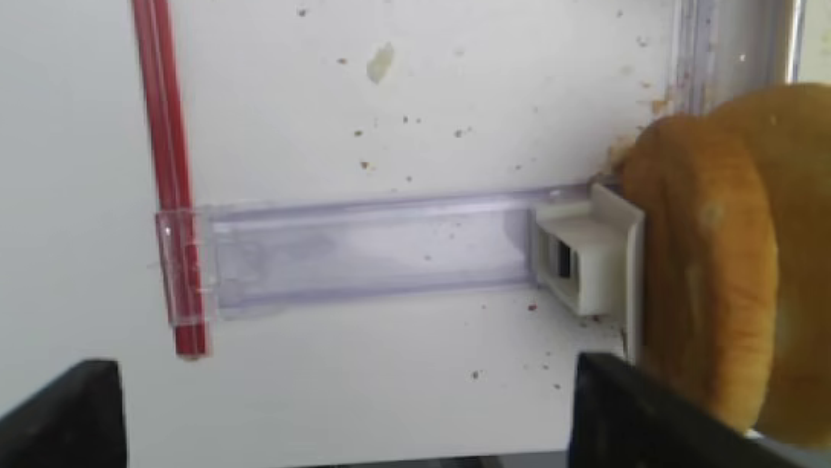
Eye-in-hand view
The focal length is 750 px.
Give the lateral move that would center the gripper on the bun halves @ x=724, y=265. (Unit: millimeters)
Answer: right 83
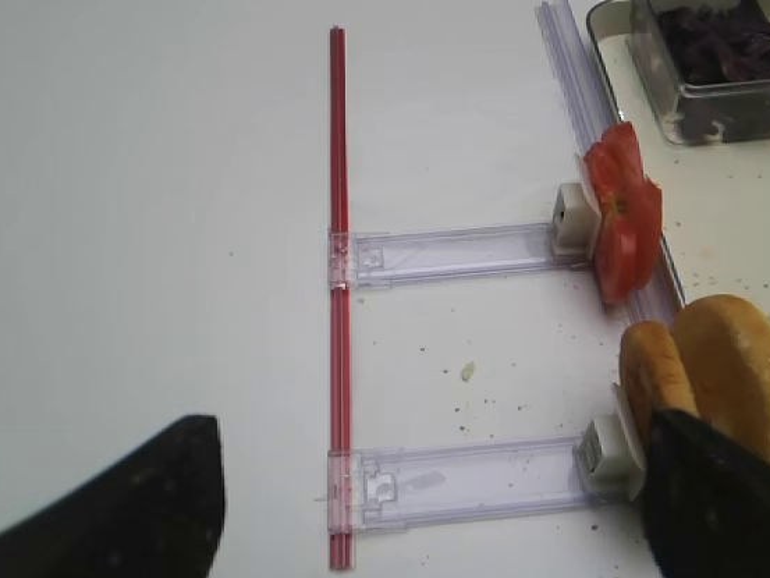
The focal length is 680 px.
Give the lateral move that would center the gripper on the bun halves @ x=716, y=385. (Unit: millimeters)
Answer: right 118
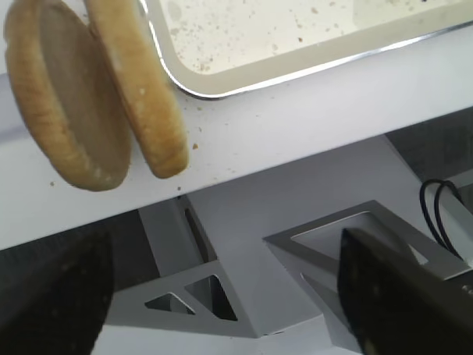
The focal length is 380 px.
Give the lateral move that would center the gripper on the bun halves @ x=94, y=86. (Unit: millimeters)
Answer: left 58
